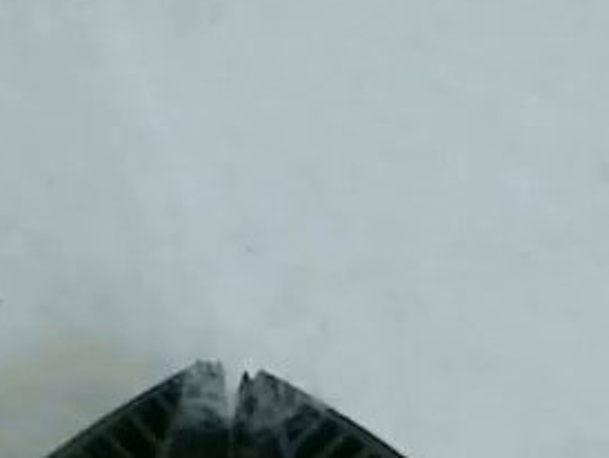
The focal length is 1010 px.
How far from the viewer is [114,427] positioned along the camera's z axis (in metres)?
0.121

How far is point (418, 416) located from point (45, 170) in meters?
0.072

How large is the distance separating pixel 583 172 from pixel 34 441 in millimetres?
100

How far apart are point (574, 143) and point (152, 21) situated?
0.073 m

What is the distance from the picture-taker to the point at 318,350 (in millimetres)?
163

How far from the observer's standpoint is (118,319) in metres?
0.158

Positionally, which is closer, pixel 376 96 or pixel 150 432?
pixel 150 432

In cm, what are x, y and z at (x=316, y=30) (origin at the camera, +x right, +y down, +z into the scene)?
(0.2, -3.3, 16.8)

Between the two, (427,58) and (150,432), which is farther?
(427,58)

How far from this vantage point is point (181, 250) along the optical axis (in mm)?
161

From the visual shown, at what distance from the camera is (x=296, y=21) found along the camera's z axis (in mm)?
168

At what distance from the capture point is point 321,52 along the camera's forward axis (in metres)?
0.168

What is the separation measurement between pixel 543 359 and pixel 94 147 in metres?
0.081

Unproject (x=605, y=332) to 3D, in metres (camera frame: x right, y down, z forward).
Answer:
(0.051, 0.017, 0.171)

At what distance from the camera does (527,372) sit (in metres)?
0.168

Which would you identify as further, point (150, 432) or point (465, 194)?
point (465, 194)

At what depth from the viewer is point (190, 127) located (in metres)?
0.163

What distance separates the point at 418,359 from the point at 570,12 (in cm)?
6.5

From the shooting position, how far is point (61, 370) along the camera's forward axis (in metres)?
0.156

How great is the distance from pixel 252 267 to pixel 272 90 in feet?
0.096

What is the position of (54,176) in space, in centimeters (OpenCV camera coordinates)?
(-4.0, -0.8, 15.9)
